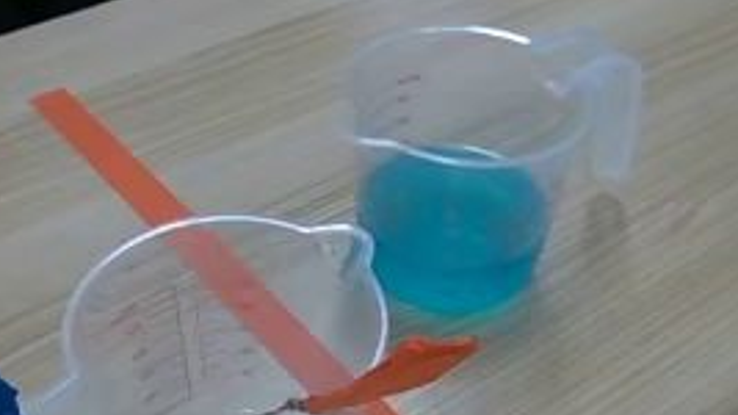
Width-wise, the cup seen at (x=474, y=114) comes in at 10.8 cm.
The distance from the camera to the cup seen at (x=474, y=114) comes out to 45.7 cm.
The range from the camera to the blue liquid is 40.8 cm.
